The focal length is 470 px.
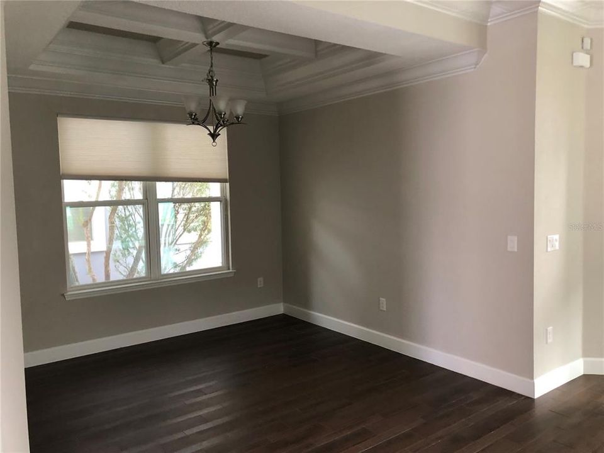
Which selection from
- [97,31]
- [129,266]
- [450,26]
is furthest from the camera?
[129,266]

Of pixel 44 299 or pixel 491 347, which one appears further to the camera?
pixel 44 299

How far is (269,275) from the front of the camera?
564 cm

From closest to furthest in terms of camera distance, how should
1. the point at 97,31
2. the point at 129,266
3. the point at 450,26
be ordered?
the point at 450,26 → the point at 97,31 → the point at 129,266

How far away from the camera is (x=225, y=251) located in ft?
17.4

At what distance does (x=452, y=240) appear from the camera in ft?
12.5

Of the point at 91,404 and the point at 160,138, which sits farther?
the point at 160,138

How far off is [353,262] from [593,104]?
7.97ft

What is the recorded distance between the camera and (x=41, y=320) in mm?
4199

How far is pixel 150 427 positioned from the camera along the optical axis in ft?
10.1

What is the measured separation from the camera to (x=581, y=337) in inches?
144

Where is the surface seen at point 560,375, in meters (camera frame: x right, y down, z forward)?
(1.91, 1.11, 3.49)

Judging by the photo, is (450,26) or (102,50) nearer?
(450,26)

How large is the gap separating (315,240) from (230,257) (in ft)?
3.20

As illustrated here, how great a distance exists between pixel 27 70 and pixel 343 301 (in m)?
3.50

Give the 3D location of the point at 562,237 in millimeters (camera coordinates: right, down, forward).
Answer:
(1904, 81, 3449)

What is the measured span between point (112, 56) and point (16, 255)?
2.72 meters

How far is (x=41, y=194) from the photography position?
4148 millimetres

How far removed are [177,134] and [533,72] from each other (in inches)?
129

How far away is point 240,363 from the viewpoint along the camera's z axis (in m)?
4.14

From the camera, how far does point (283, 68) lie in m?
4.67

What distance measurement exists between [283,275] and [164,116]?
228cm

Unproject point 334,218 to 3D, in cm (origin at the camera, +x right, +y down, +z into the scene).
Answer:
(34, -9, 494)
